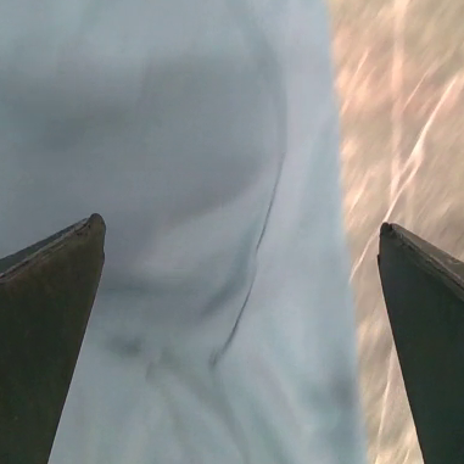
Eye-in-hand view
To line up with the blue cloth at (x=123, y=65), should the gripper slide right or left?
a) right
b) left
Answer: b) left
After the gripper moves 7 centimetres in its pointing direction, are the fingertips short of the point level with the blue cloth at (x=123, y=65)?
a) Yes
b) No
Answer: a) Yes
